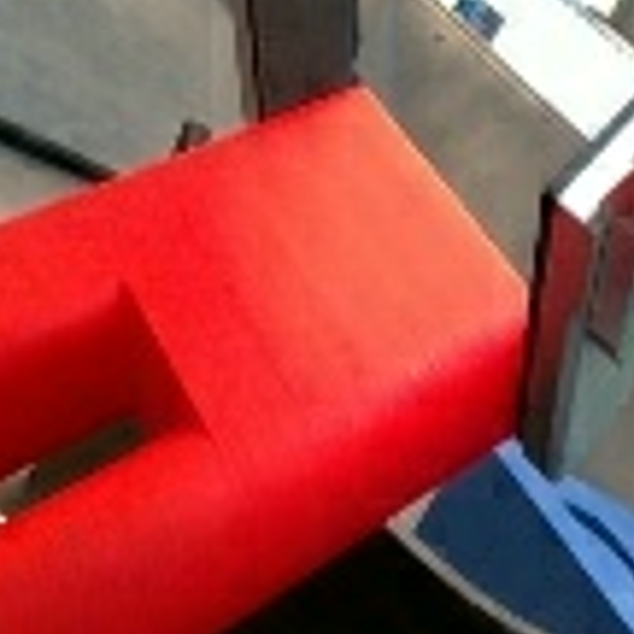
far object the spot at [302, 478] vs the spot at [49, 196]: the spot at [49, 196]
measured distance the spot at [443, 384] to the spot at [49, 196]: 27.1 cm
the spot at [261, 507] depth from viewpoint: 10.5 cm
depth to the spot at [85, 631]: 10.0 cm
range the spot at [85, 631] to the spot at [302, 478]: 2.7 cm
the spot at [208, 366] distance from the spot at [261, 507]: 1.8 cm
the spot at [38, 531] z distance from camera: 10.4 cm
